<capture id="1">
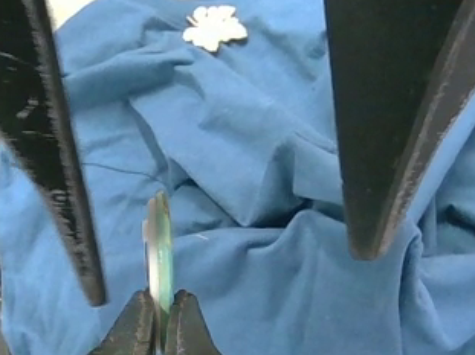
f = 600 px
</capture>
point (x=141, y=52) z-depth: 38.7 centimeters
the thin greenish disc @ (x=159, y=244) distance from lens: 13.8 centimeters
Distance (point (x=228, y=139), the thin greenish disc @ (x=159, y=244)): 21.6 centimeters
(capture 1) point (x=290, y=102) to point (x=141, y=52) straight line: 10.1 centimeters
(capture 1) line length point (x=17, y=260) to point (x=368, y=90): 29.3 centimeters
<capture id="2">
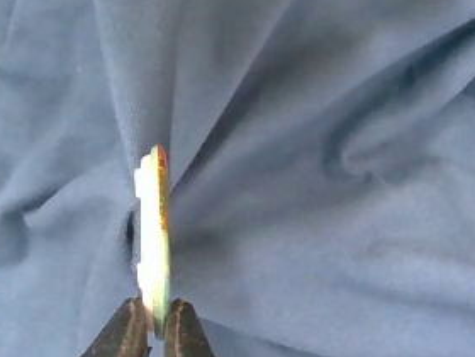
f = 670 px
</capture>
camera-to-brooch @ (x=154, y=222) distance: 13.5 centimeters
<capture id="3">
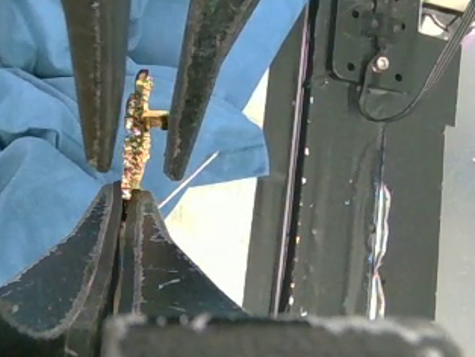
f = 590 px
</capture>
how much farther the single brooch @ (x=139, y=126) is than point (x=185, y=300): 5.8 centimeters
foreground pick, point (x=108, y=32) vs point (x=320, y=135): point (x=108, y=32)
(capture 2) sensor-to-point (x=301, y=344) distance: 26.4 centimeters
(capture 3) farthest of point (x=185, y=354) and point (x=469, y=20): point (x=469, y=20)
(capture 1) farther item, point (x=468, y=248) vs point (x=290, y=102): point (x=290, y=102)
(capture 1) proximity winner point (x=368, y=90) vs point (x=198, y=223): point (x=368, y=90)
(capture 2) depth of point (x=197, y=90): 26.9 centimeters
